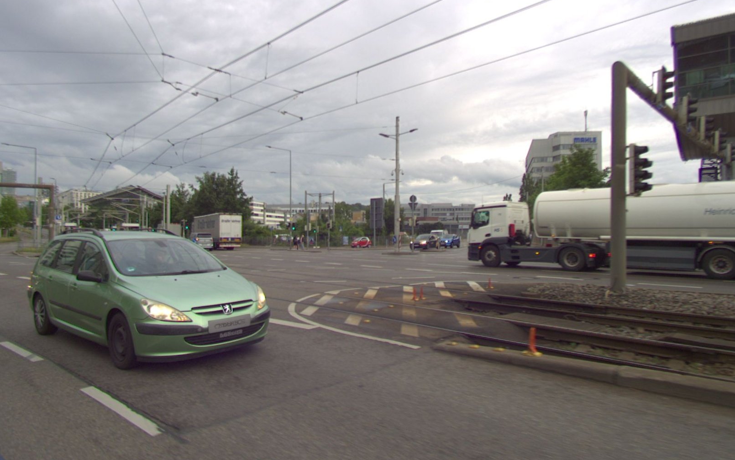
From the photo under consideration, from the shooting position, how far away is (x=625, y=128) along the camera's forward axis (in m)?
11.0

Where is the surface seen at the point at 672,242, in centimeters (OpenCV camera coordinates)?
(1102, 43, 1715)

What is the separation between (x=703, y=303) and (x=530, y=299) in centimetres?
339

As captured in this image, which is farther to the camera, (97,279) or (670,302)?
(670,302)

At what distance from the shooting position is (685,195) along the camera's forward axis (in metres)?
16.8

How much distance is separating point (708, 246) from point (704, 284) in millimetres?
2764

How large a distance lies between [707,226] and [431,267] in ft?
37.0

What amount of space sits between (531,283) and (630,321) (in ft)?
19.2

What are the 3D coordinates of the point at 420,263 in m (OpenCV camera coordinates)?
(3.04, 1.88, 26.75)

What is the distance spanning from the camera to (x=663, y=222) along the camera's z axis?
17115 mm

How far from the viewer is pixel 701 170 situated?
44877 mm

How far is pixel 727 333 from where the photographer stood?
24.2 ft

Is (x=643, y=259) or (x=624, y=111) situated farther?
(x=643, y=259)

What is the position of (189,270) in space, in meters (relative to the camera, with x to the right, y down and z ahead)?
(-2.69, 0.59, 6.75)

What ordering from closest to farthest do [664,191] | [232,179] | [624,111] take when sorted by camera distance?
1. [624,111]
2. [664,191]
3. [232,179]

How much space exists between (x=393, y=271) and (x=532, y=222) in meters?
6.98

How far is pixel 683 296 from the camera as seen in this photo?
1029 centimetres

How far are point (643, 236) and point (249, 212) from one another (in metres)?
65.3

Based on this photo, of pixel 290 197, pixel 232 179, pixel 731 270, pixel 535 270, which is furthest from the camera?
pixel 232 179

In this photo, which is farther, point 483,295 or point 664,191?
point 664,191

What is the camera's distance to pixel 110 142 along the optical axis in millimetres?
24641

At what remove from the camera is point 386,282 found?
15.0m

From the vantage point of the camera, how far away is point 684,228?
16766mm
